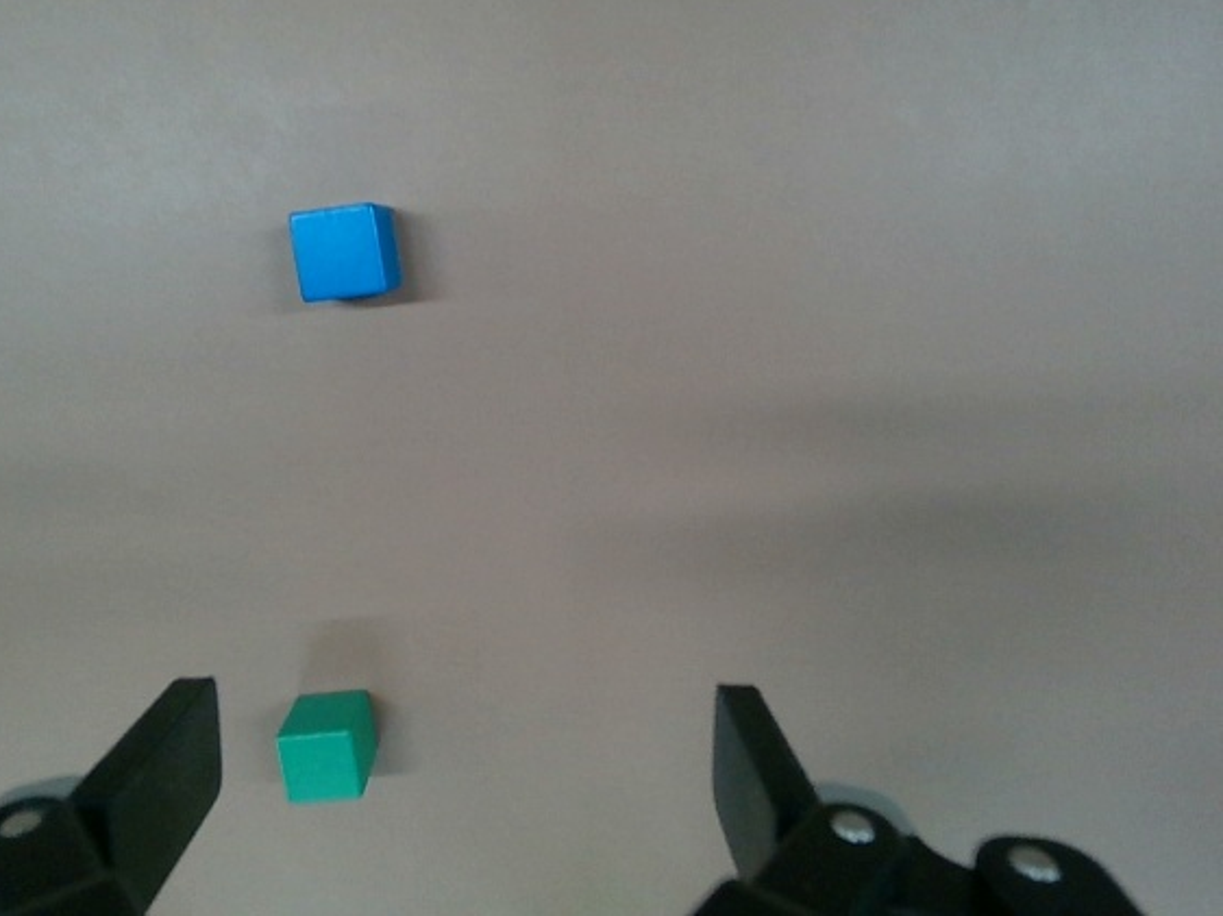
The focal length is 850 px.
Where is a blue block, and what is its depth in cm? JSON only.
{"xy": [344, 242], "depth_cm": 46.6}
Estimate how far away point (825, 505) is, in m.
0.543
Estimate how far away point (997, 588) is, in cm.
55.3
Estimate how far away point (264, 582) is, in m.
0.560
